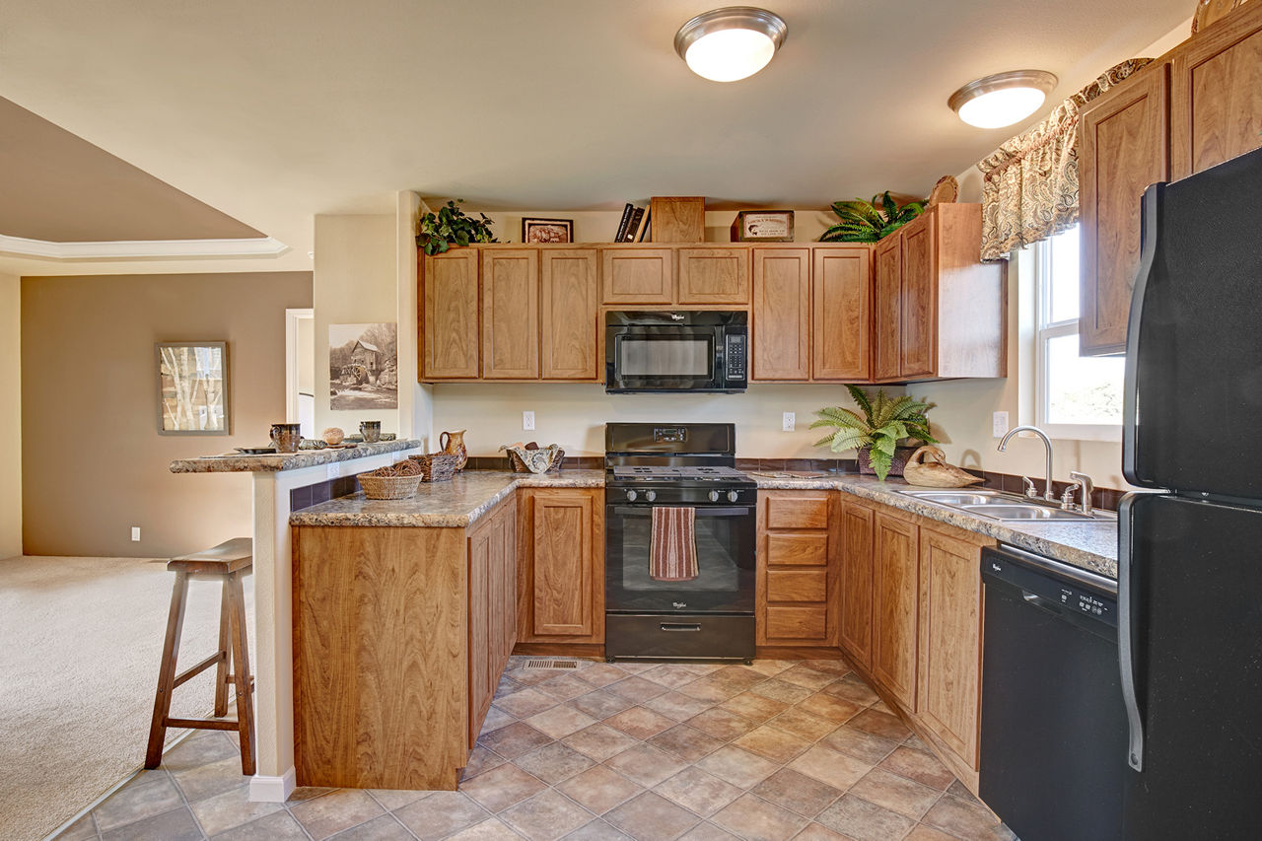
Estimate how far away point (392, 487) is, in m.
2.287
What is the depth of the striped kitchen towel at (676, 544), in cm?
301.8
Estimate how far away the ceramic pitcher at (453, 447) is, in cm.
343.8
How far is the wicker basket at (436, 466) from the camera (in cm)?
298.8
